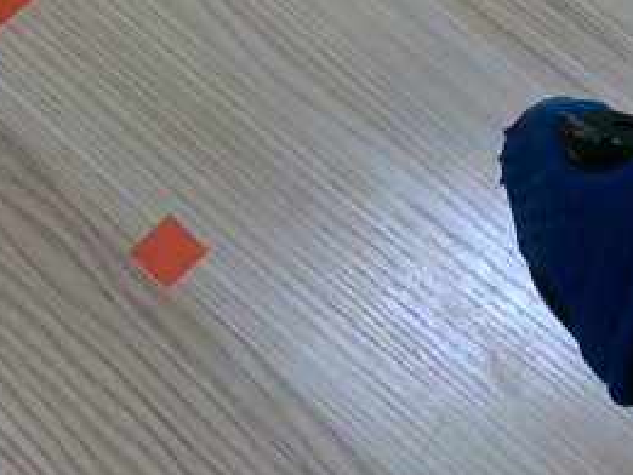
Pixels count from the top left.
From the camera, how far is the point at x=391, y=284?
The camera is 345 millimeters from the point at x=391, y=284.
I need the actual distance from the point at x=391, y=284 to the point at x=331, y=175, not the on-screen one.
Best guess: 45 millimeters.
Along the viewing direction, how far away is the point at x=331, y=175?
352 millimeters, roughly.
Looking at this photo, what's the depth of the point at x=134, y=321?
324 millimeters or so.
what is distance of the point at x=529, y=321 to the camera
The depth is 351 millimeters.
Is the separation between the point at x=488, y=318 and the camera under 800 millimeters? (Y/N)
Y
Give the depth of the point at x=377, y=151 relative to the camera.
I'd estimate 358 millimeters.
